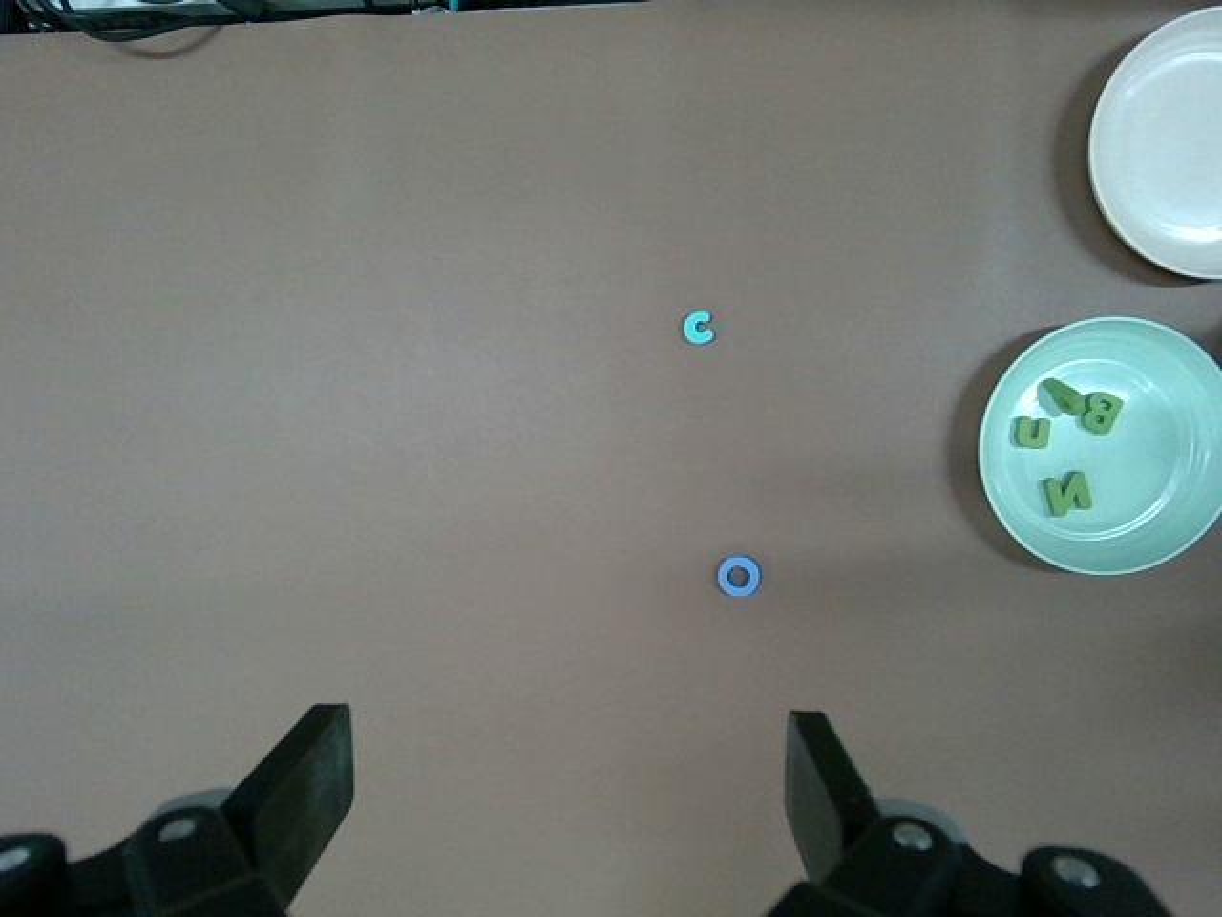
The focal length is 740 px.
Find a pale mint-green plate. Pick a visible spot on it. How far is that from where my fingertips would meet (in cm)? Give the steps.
Where the fingertips would meet: pixel (570, 746), depth ≈ 16.4 cm
Pale mint-green plate: pixel (1152, 472), depth ≈ 58.3 cm
Forward = object depth - fingertip depth = 58.3 - 16.4 = 41.9 cm
Right of the fingertips ≈ 43.6 cm
Down from the fingertips ≈ -5.8 cm
Total distance = √(forward² + right² + down²) = √(41.9² + 43.6² + (-5.8)²) = 60.7 cm
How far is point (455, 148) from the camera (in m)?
0.592
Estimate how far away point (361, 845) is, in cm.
62.5
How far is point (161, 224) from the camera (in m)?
0.603
